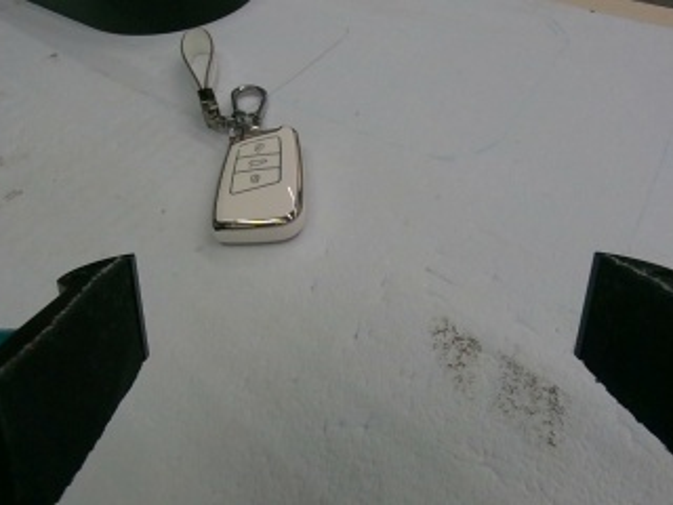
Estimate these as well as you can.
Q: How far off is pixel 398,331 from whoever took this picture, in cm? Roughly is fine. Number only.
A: 17
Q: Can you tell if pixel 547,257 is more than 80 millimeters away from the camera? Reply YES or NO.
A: YES
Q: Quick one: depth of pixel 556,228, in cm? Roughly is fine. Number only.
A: 21
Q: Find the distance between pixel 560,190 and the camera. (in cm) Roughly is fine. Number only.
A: 22
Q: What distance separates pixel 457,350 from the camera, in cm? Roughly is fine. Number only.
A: 17
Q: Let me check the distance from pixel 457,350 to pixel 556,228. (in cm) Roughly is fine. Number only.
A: 8
